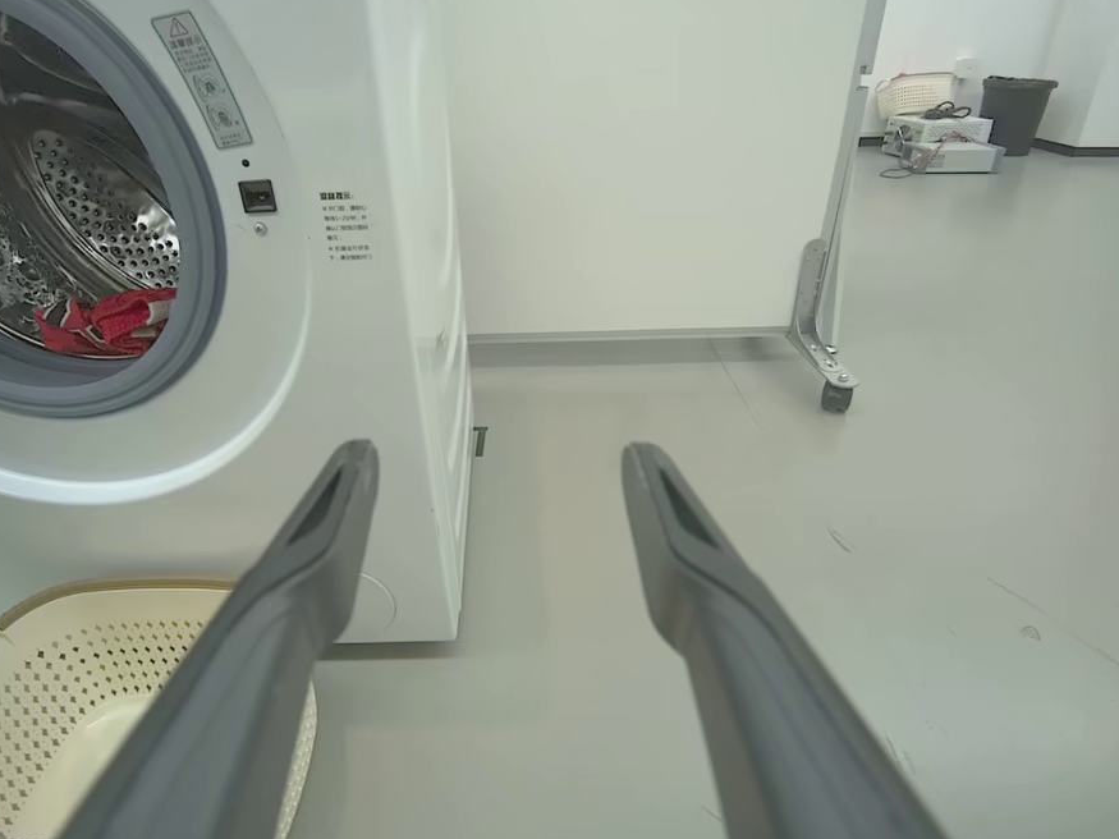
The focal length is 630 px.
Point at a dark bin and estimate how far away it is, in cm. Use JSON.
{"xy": [1017, 110], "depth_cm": 315.0}
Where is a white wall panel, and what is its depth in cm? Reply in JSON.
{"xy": [655, 134], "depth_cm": 98.0}
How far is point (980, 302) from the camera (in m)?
1.418
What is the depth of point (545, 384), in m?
1.190
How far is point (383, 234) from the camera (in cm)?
41.0
